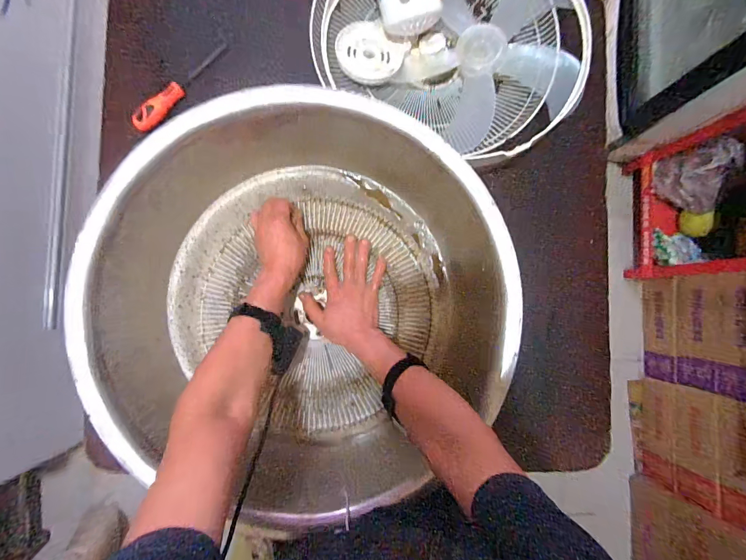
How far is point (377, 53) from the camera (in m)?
0.69
